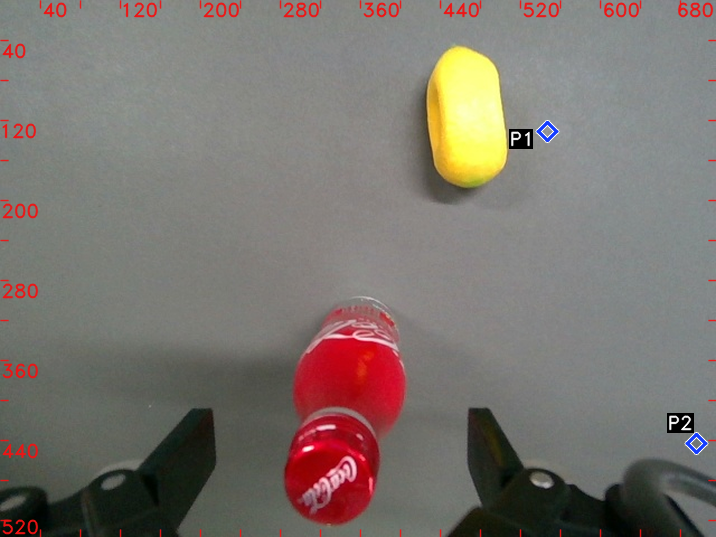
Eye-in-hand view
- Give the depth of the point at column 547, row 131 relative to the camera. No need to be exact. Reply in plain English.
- Its depth is about 30 cm.
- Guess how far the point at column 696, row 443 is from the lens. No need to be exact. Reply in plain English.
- Roughly 31 cm from the viewpoint.
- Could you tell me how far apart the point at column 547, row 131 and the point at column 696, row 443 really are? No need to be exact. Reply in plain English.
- roughly 25 cm
